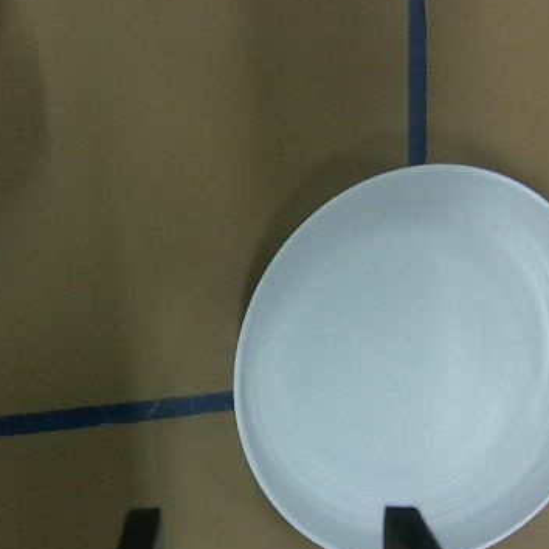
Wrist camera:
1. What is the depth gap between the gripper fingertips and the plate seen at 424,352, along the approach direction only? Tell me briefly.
The approach depth from the fingertips to the plate seen at 424,352 is about 8.3 inches.
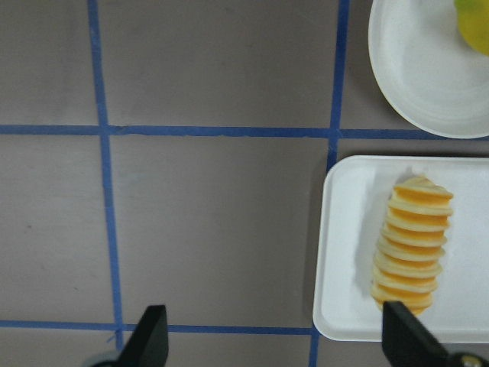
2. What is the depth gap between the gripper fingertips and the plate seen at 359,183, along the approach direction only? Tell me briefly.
The approach depth from the fingertips to the plate seen at 359,183 is about 8.7 inches.
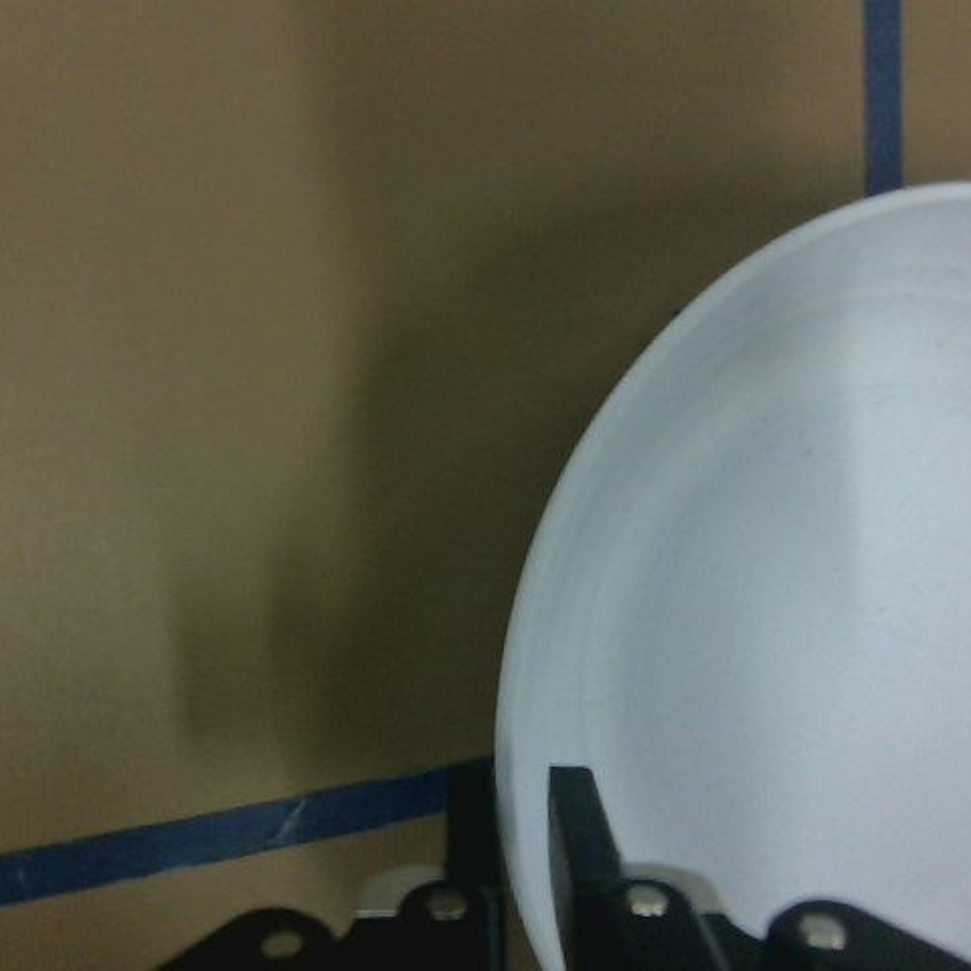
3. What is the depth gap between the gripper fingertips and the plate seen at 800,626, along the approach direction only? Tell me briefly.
The approach depth from the fingertips to the plate seen at 800,626 is about 1.3 inches.
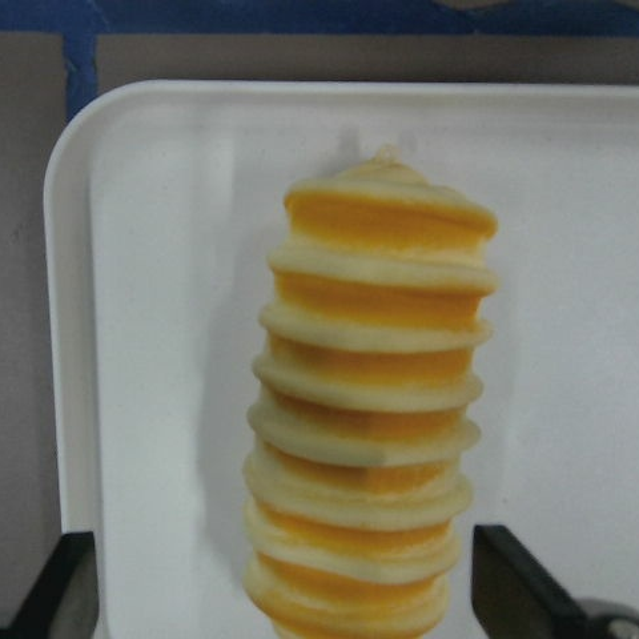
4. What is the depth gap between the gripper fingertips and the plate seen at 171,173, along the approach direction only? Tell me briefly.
The approach depth from the fingertips to the plate seen at 171,173 is about 1.5 inches.
